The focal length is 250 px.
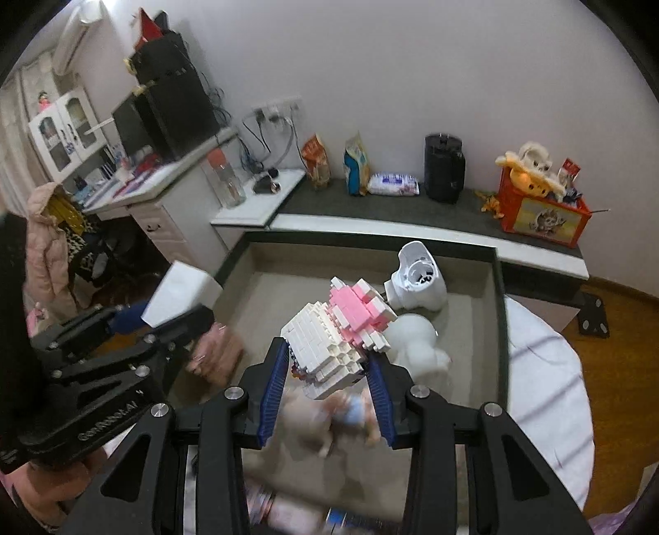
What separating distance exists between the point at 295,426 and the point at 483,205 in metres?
0.943

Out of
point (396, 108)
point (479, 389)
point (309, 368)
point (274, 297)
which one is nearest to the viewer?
point (309, 368)

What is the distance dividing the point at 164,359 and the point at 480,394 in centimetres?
22.7

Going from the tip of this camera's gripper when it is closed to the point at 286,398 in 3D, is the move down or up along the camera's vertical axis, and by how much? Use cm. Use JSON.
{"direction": "down", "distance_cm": 4.9}

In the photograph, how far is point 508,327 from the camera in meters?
0.156

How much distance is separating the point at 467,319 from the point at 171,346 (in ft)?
0.810

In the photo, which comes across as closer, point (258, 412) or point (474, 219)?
point (258, 412)

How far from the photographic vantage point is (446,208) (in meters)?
0.800

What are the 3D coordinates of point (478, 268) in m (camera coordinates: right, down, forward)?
(0.153, -0.014, 0.220)

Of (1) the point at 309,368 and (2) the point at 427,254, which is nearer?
(1) the point at 309,368

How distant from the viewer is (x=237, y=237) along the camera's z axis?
1.012 m

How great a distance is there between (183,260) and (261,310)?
0.952 meters

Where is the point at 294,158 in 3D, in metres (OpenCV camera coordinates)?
(-0.137, -0.560, 1.048)

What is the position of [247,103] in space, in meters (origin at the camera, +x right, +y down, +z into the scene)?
(-0.345, -0.794, 0.887)

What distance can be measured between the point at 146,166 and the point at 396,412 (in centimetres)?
146.4

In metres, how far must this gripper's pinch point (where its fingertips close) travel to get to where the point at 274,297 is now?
0.173

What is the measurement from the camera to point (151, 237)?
3.181 feet

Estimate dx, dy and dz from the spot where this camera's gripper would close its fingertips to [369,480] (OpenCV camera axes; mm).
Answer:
(34, 119, 24)

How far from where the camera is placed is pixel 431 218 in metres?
0.784

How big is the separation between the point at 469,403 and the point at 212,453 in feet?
0.666

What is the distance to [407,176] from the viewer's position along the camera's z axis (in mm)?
918

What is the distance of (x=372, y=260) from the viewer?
263 millimetres

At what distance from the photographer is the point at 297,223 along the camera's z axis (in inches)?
35.45

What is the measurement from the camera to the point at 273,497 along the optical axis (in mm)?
146

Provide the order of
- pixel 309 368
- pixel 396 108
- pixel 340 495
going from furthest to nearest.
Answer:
1. pixel 396 108
2. pixel 340 495
3. pixel 309 368

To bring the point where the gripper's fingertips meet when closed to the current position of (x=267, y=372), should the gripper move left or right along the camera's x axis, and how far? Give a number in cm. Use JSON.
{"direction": "left", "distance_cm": 2.3}

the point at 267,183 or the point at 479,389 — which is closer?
the point at 479,389
